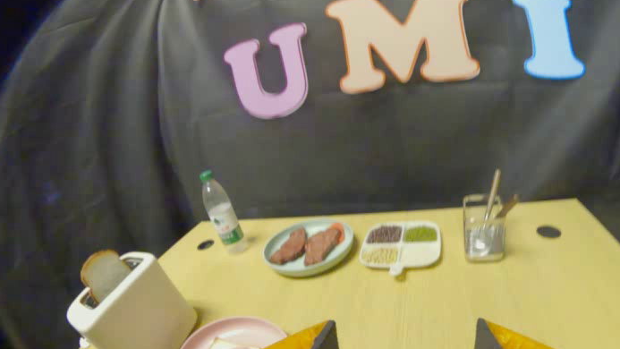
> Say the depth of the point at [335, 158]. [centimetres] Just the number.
86.1
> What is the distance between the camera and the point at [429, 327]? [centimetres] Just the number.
35.6
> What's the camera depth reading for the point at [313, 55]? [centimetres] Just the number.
77.0
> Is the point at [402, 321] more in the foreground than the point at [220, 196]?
yes
